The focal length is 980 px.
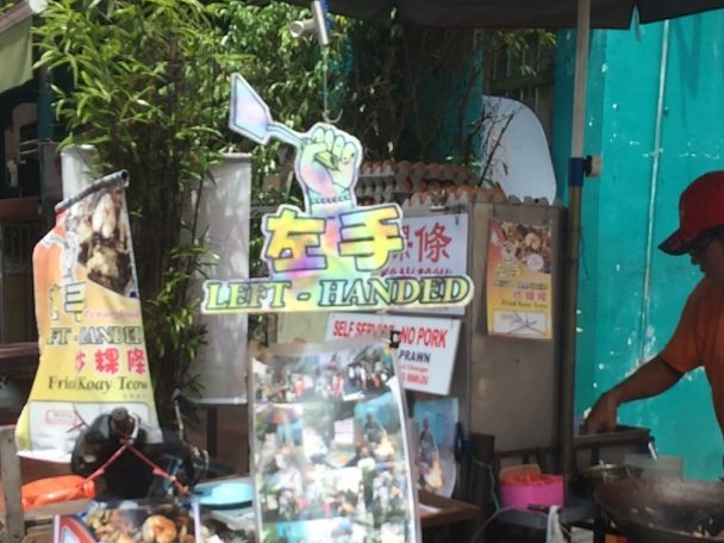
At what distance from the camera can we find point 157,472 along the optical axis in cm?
244

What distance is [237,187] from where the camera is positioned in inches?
155

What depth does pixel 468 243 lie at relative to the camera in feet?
10.1

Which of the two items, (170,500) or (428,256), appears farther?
(428,256)

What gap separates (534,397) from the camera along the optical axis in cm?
322

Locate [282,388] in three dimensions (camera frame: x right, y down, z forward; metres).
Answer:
(-0.20, 0.29, 2.43)

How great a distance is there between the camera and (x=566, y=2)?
14.2 ft

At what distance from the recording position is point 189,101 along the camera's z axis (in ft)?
12.5

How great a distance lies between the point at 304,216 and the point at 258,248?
3.04 meters

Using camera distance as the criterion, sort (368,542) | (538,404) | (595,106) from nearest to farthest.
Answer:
1. (368,542)
2. (538,404)
3. (595,106)

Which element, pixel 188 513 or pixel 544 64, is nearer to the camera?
pixel 188 513

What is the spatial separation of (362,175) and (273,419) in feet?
8.79

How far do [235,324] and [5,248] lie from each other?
14.7 feet

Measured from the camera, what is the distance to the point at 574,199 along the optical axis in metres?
3.17

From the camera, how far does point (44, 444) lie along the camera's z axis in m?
3.09

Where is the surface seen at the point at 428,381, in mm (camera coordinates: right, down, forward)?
(216, 360, 3170)

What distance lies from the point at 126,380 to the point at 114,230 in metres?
0.46

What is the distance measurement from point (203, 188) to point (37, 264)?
0.90 metres

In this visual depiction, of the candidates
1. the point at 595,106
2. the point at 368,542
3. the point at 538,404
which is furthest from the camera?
the point at 595,106

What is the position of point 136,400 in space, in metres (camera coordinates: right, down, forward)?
(-0.68, 0.39, 2.98)

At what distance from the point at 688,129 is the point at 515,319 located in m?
3.24

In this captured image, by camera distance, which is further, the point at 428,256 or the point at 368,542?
the point at 428,256

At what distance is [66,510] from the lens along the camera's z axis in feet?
9.55
